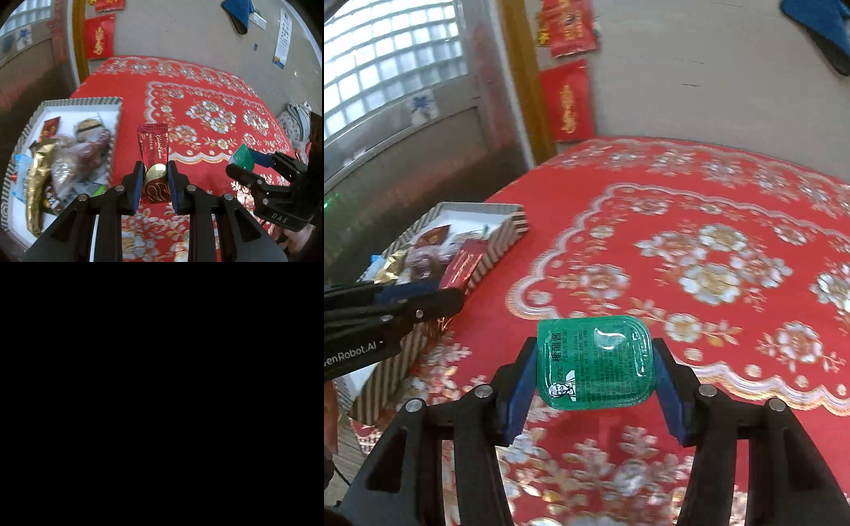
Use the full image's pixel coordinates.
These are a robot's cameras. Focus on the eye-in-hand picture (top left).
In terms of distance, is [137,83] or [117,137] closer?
[117,137]

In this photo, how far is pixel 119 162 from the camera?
19.4cm

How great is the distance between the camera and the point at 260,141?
27.0cm

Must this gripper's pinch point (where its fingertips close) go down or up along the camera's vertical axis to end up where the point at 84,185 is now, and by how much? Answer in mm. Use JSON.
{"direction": "down", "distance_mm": 33}

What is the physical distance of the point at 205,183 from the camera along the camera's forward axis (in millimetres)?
185

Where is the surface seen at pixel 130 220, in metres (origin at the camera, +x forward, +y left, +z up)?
(0.138, 0.033, -0.121)

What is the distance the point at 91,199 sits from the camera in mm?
69

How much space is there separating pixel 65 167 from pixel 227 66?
0.87 meters

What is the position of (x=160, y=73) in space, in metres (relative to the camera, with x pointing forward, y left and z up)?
(0.430, -0.020, 0.219)

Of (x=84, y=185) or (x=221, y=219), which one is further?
(x=84, y=185)

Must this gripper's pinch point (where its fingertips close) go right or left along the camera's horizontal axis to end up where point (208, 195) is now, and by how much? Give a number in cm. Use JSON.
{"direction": "right", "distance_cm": 3.7}

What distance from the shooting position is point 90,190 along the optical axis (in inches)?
5.04

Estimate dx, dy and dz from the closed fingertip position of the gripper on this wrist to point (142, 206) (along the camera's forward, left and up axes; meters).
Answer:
(0.023, 0.016, -0.070)

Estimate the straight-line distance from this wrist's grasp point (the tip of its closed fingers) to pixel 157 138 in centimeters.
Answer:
2.9

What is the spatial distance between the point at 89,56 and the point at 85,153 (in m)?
0.68

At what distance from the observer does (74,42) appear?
40.3 centimetres

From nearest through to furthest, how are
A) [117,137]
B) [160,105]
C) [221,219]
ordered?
[221,219]
[117,137]
[160,105]

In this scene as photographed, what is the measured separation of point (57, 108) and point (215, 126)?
0.39 meters

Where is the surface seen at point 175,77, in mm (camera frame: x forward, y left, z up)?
(427, -75, 204)

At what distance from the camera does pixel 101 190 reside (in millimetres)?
134

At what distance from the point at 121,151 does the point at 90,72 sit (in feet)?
2.24

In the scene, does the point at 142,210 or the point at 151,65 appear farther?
the point at 151,65

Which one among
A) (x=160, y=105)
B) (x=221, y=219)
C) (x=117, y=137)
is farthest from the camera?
(x=160, y=105)

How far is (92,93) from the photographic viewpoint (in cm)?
31.2

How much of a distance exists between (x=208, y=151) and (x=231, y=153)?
0.06 m

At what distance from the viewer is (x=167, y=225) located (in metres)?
0.14

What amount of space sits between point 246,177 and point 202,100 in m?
0.29
